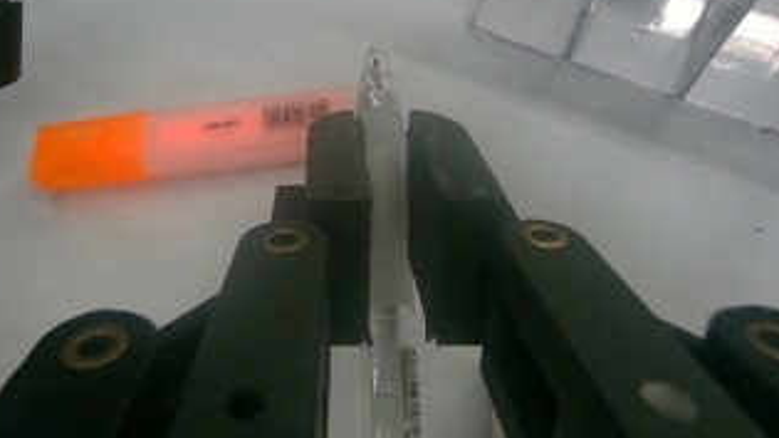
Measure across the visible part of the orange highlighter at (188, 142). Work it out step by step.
Physical span: about 2.3 cm
Endpoints: (185, 111), (193, 175)
Span in pixels = sqrt((193 - 185)^2 + (175 - 111)^2) = 64 px
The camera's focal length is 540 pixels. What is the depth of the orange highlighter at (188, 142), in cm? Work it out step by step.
Distance from the camera = focal length * physical span / span in pixels = 540 * 2.3 / 64 = 19.4 cm
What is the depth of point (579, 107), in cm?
19.6
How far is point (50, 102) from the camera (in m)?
0.216
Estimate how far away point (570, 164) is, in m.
0.184
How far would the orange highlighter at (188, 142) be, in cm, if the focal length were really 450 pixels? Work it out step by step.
Distance from the camera = focal length * physical span / span in pixels = 450 * 2.3 / 64 = 16.2 cm
